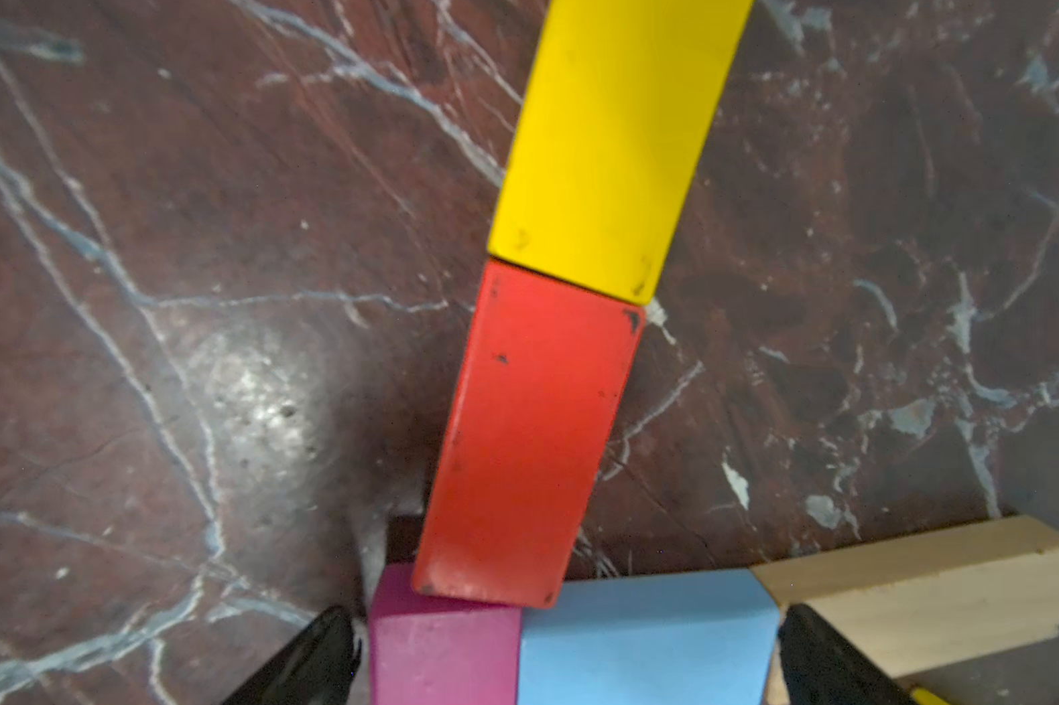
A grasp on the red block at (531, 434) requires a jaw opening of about 29mm.
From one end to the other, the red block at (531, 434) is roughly 60mm.
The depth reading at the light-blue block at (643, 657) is 101mm.
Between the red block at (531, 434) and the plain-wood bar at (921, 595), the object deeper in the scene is the plain-wood bar.
